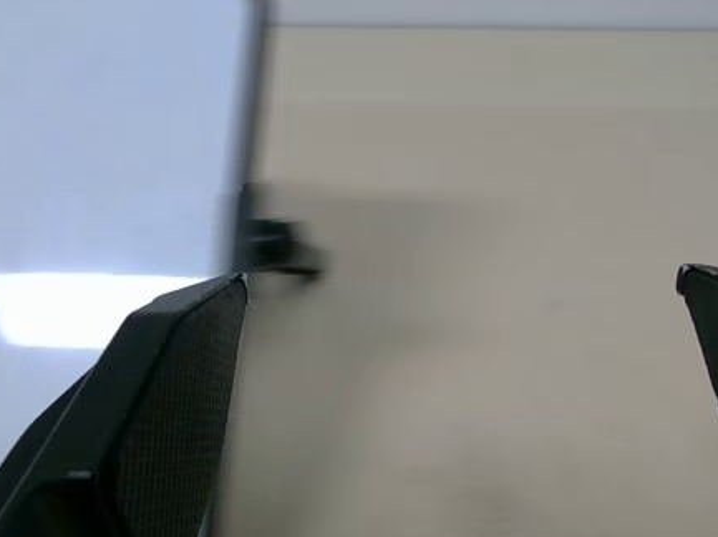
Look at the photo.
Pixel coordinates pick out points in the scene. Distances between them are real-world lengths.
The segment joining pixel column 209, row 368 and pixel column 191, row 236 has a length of 11.7 centimetres.
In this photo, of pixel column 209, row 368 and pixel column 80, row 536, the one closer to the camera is pixel column 80, row 536.
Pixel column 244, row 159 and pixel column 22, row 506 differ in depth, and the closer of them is pixel column 22, row 506.
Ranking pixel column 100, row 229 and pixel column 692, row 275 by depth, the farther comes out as pixel column 100, row 229.
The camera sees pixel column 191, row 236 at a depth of 19.8 centimetres.
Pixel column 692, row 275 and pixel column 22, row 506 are 9.4 centimetres apart.
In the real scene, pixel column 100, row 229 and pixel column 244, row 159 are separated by 4.8 centimetres, point to point.
